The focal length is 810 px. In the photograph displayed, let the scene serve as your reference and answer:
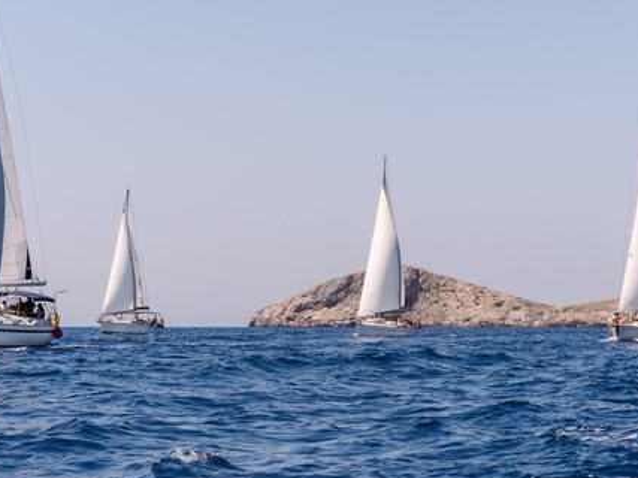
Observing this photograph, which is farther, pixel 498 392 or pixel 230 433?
pixel 498 392

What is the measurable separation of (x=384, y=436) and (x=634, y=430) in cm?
598

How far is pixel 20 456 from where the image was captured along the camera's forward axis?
1595cm

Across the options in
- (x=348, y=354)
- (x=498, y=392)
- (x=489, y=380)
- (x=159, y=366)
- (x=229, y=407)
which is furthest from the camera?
(x=348, y=354)

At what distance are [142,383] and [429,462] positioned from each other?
18996 millimetres

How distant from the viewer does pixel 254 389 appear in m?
30.5

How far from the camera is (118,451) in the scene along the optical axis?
656 inches

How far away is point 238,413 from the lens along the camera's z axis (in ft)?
75.6

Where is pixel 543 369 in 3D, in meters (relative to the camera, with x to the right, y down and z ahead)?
(11.55, 6.74, 41.14)

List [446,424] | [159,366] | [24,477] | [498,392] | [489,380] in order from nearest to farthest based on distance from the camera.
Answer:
[24,477]
[446,424]
[498,392]
[489,380]
[159,366]

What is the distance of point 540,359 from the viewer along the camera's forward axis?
171ft

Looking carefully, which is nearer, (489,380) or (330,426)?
(330,426)

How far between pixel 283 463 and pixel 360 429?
4862 mm

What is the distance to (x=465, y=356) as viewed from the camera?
55.4m

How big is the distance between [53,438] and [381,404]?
35.7 ft

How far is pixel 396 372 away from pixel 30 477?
2674 cm

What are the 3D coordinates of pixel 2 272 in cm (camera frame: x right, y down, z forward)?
(-1951, 206, 5102)

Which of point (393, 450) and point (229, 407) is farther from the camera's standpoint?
point (229, 407)

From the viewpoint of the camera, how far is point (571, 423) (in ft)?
66.2

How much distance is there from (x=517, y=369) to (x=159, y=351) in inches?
1173

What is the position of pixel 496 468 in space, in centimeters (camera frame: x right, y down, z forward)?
(329, 423, 1485)

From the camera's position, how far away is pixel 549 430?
18.9 meters

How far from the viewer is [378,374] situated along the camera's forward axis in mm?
38247
